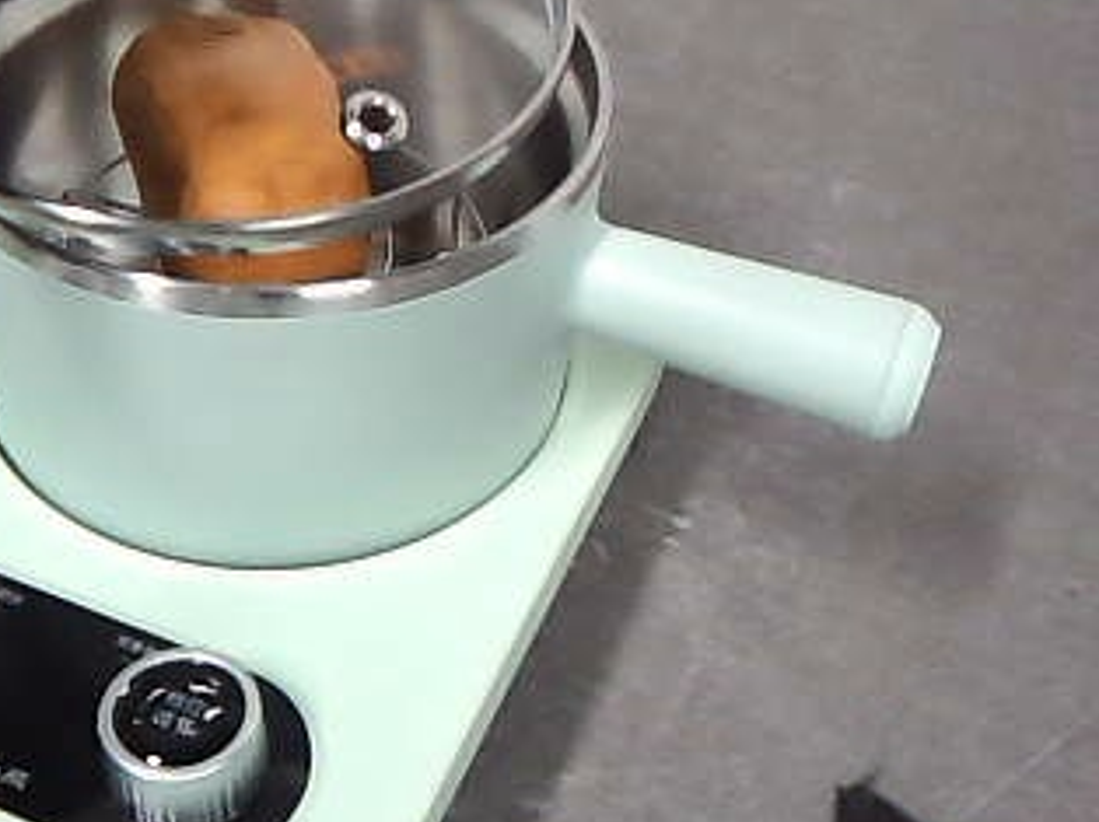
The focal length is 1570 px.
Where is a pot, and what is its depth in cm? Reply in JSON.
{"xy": [211, 421], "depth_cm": 34.1}
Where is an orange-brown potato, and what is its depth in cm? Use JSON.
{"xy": [225, 103], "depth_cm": 35.4}
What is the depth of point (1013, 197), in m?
0.594
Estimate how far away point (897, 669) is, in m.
0.440
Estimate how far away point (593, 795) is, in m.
0.405
